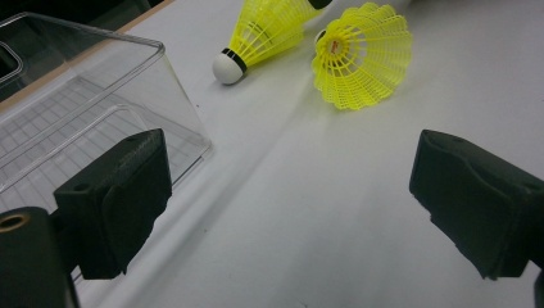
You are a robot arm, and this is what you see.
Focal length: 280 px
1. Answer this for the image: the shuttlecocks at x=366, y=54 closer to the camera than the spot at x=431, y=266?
no
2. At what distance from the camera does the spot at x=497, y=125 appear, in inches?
Its depth is about 6.4 in.
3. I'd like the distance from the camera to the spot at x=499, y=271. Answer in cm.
Close to 6.4 cm.
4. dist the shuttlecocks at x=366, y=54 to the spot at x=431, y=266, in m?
Roughly 0.148 m in a straight line.
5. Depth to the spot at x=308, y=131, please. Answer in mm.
It's about 193 mm away.
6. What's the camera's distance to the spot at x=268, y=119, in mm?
Around 211 mm.
